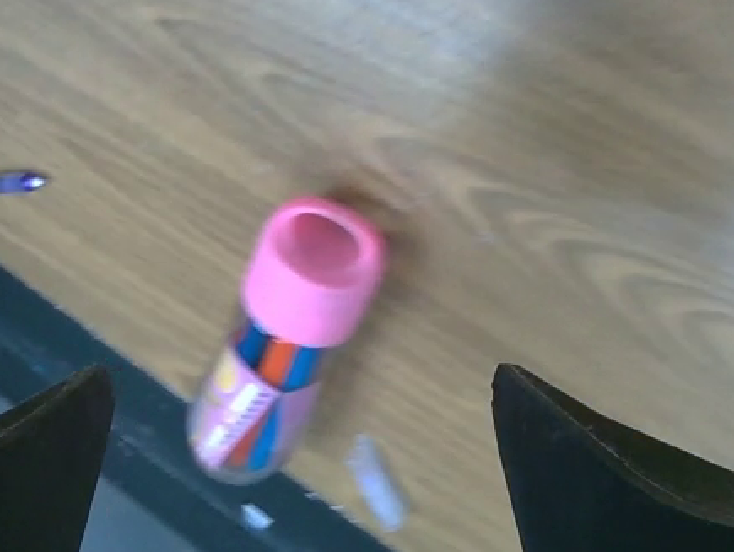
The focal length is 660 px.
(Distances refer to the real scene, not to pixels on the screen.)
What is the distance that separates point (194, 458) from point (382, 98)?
243mm

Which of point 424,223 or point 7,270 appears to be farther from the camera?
point 7,270

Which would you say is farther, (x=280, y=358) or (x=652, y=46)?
(x=280, y=358)

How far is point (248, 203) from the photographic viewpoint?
0.253m

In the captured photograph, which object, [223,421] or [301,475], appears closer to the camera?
[223,421]

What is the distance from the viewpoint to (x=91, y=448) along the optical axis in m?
0.132

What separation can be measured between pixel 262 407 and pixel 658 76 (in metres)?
0.165

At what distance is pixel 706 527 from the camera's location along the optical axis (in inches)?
2.62

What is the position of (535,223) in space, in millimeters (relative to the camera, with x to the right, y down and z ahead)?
(51, -16, 204)

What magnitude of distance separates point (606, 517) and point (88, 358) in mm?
336

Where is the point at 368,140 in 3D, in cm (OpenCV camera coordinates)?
(0.0, -4.4, 21.7)

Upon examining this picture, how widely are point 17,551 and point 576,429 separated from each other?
0.293 feet

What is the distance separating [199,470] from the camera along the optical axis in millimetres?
366

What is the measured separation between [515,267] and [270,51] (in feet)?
0.348

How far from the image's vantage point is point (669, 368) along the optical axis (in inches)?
8.16

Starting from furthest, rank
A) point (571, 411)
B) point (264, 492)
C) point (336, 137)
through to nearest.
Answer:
1. point (264, 492)
2. point (336, 137)
3. point (571, 411)

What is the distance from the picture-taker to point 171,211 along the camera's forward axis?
10.86 inches

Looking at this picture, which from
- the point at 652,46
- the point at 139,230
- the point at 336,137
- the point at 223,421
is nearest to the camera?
the point at 652,46

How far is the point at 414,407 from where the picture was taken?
0.870ft

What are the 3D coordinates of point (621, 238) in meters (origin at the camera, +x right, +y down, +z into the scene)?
(0.073, -0.011, 0.195)

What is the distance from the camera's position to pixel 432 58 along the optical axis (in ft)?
0.637

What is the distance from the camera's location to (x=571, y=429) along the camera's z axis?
104mm

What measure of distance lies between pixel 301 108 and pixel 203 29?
0.044m
